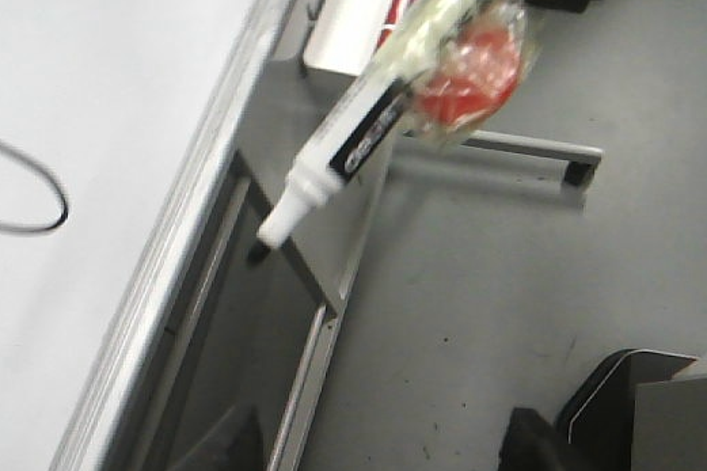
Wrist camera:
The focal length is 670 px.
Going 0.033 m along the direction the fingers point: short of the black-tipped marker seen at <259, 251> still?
Yes.
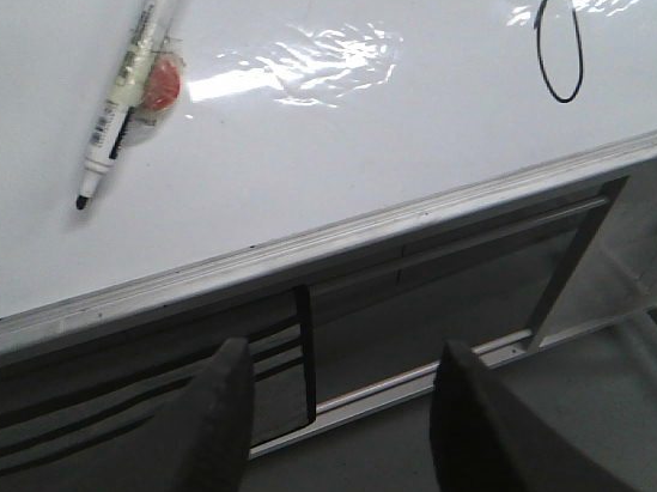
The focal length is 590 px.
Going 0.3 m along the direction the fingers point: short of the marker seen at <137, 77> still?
No.
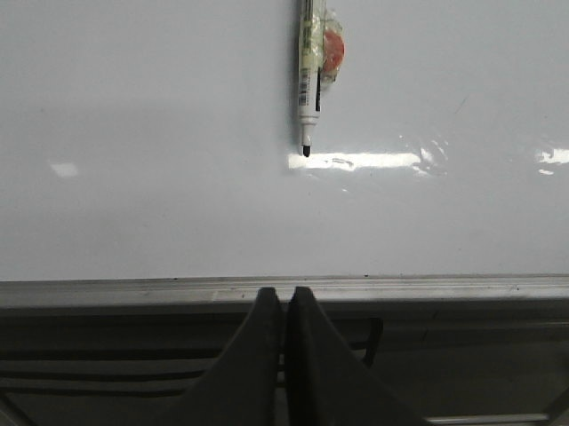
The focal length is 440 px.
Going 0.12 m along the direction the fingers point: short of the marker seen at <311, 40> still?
Yes.
